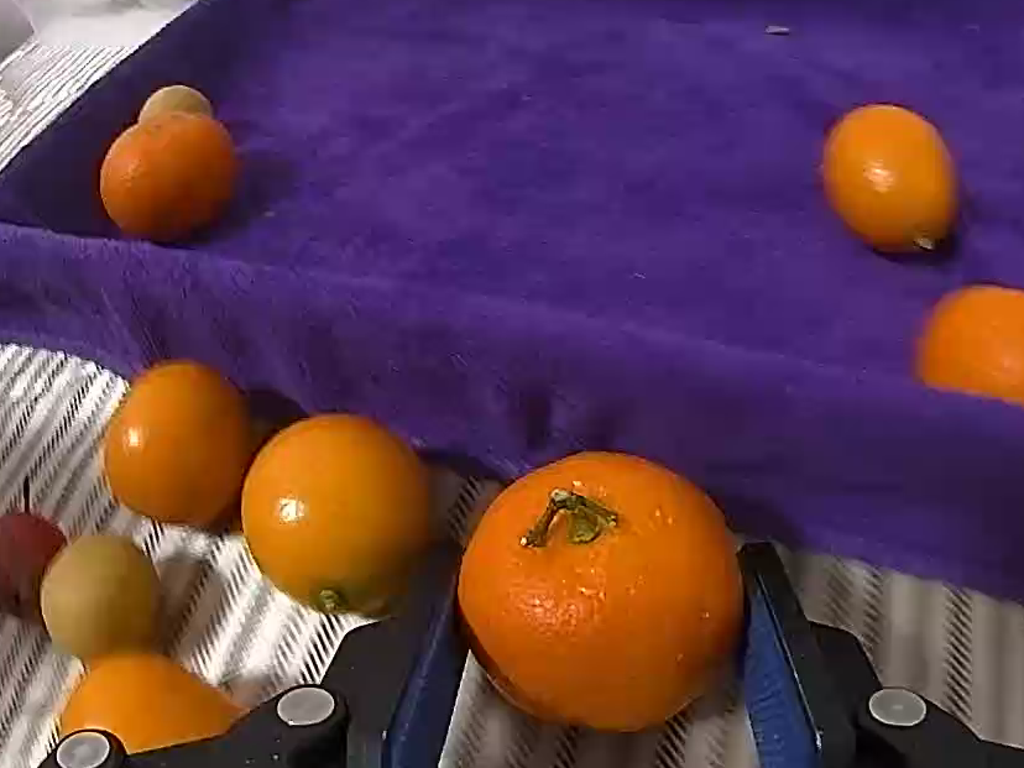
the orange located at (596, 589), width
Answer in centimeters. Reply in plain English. The orange located at (596, 589) is roughly 3.9 cm across.
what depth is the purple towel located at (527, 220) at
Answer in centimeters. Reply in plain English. The purple towel located at (527, 220) appears at a camera distance of 18.3 cm.
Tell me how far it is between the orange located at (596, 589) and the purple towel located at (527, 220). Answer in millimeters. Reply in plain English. The 3D distance between the orange located at (596, 589) and the purple towel located at (527, 220) comes to 111 mm.
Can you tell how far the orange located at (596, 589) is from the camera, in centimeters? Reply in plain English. The orange located at (596, 589) has a depth from the camera of 9.3 cm.
